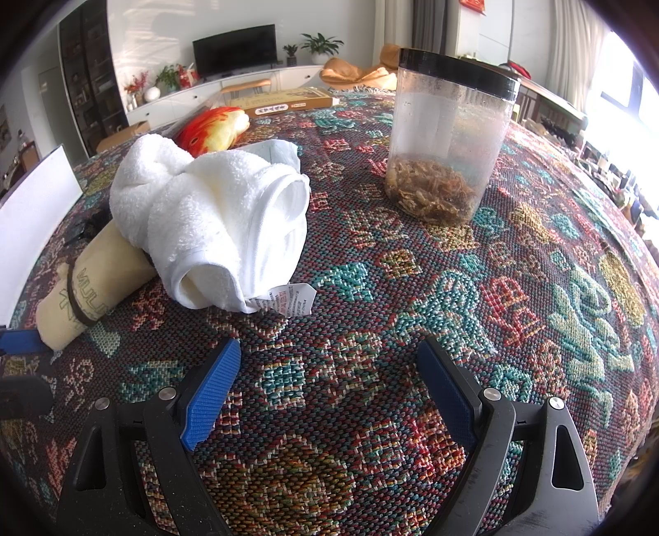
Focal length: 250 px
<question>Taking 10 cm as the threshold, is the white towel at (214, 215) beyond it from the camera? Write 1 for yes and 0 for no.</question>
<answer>0</answer>
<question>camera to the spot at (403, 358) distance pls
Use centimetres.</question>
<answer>It's 11.2 cm away.</answer>
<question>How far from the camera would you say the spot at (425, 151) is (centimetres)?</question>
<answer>14.2 cm, roughly.</answer>
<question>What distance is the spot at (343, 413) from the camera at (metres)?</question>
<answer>Its depth is about 0.097 m.</answer>
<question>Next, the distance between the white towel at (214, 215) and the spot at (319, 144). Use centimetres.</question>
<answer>My estimate is 21.3 cm.</answer>
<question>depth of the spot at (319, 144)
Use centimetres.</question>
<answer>About 25.7 cm.</answer>
